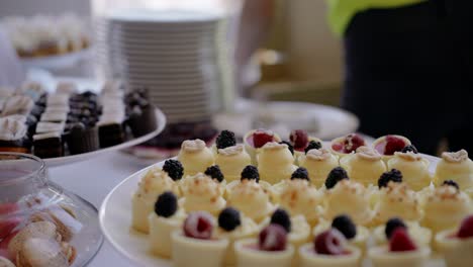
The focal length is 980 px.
Give an estimate of the distance between the raspberry at (329,243) and the spot at pixel (208,94). In centimeters, please. Roughly is fine. Answer in a sentence.
The spot at pixel (208,94) lies at a distance from the raspberry at (329,243) of about 63 centimetres.
Depth-wise, the spot at pixel (208,94) or the mini cheesecake at (364,166): which comes first? Answer in a sentence.
In the comparison between the spot at pixel (208,94) and the mini cheesecake at (364,166), the closer to the camera is the mini cheesecake at (364,166).
What distance is the pink dessert at (348,144) from the camera at (centimeters)? Roughly is fine. Answer in a sentence.
The z-distance from the camera to the pink dessert at (348,144) is 87 centimetres.
